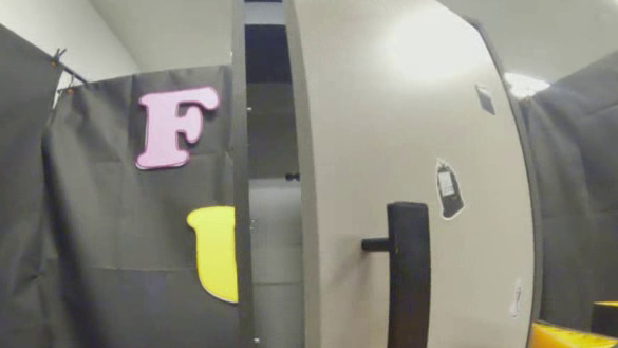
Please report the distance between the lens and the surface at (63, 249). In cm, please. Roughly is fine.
Approx. 73 cm.
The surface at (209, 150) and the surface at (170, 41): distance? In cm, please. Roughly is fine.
Approx. 161 cm.
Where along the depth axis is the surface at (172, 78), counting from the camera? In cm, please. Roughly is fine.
Approx. 104 cm.
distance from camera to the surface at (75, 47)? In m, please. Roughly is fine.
Approx. 1.26 m.
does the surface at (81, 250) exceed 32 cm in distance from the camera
Yes.
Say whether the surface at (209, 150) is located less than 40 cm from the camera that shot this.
No.
